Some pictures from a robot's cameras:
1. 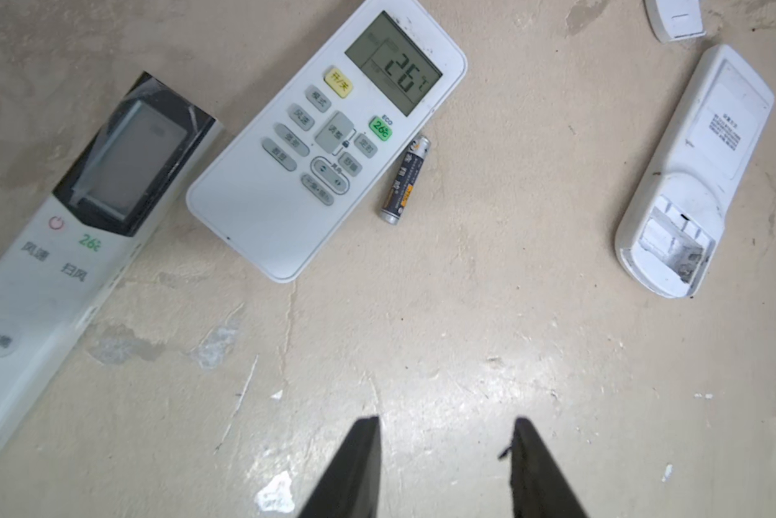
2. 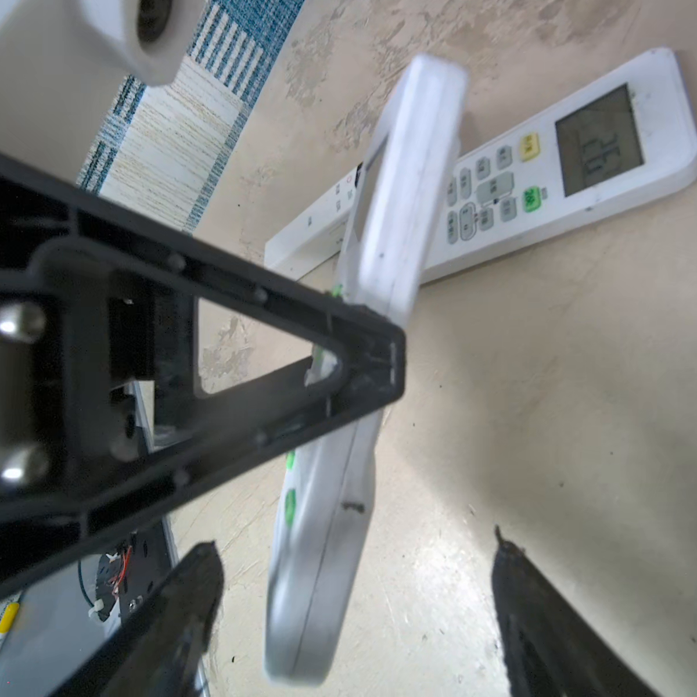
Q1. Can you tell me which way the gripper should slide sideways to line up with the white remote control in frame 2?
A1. right

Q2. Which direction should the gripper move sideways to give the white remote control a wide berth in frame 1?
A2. left

